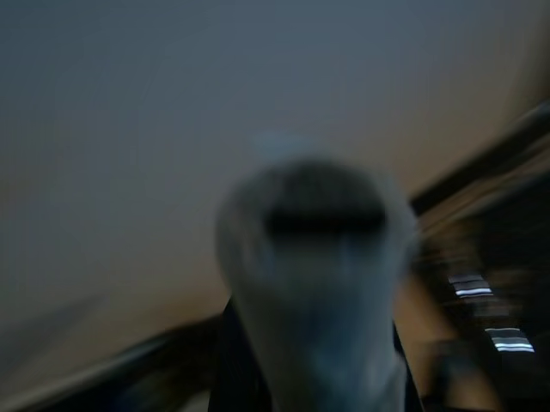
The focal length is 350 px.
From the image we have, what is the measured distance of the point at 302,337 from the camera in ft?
0.237

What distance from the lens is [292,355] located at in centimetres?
7.1

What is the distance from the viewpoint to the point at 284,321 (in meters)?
0.075

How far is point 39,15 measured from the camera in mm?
80

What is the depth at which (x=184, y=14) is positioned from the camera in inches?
3.81

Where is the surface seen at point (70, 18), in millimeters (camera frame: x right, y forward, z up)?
(-49, 83, 45)

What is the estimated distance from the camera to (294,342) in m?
0.072

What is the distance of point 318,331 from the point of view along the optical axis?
7.3cm

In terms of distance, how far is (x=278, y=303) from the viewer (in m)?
0.077

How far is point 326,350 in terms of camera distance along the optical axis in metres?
0.071
